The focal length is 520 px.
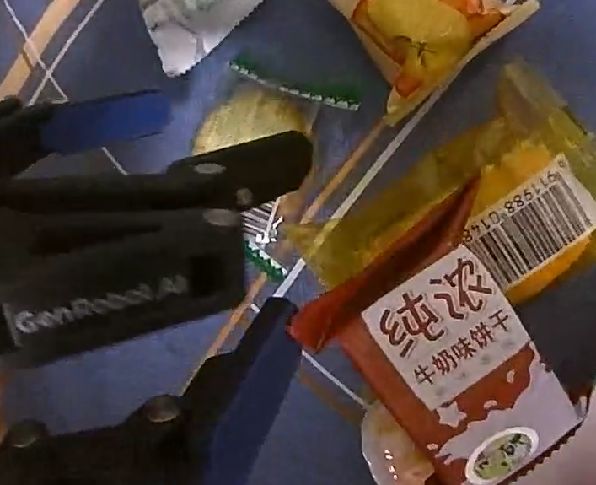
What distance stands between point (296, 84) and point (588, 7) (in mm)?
127

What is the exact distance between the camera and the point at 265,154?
145mm

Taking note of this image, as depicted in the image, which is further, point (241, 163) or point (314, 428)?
point (314, 428)

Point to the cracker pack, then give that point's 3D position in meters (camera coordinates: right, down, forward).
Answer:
(250, 119), at (-0.019, -0.046, 0.194)

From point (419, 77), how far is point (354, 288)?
0.282 feet

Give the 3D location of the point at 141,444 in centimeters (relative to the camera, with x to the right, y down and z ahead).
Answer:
(-2.7, 3.2, 7.7)

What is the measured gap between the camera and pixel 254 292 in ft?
0.695

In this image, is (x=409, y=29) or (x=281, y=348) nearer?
(x=281, y=348)

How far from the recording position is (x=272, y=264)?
209 mm

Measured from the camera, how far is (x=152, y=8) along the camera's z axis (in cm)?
21.5

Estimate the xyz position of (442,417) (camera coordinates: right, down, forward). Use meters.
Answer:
(0.033, 0.044, 0.120)

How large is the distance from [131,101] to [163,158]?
42mm

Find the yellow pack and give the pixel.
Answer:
[520,187]

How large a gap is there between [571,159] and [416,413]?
8.5 cm

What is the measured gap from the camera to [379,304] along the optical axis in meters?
0.121

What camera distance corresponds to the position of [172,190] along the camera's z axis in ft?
0.383

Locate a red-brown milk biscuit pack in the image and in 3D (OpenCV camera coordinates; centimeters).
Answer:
[459, 364], at (3.7, 3.0, 11.9)

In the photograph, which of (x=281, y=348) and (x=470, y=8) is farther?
(x=470, y=8)

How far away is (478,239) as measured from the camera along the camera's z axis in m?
0.136

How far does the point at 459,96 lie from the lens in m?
0.185
